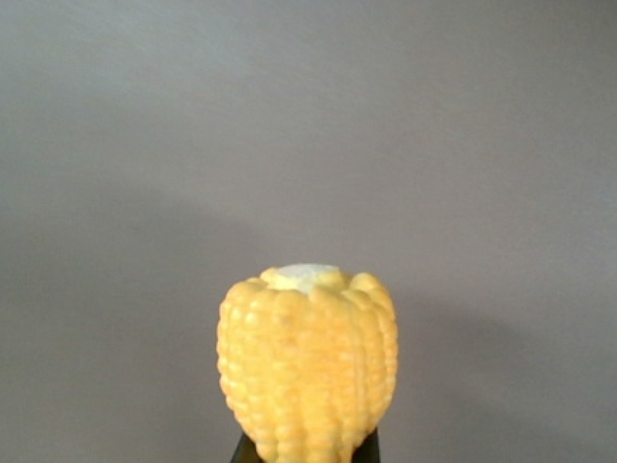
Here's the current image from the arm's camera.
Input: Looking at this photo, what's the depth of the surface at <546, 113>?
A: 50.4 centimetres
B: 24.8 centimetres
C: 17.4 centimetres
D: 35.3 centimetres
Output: B
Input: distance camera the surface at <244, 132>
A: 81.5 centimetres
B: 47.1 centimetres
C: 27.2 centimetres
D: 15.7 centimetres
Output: C
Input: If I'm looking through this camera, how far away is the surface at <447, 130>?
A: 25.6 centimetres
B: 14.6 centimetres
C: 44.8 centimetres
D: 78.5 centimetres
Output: A
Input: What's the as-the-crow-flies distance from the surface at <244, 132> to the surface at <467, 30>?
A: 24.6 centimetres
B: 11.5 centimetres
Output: B
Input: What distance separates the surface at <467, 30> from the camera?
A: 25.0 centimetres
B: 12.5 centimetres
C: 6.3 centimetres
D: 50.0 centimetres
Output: A
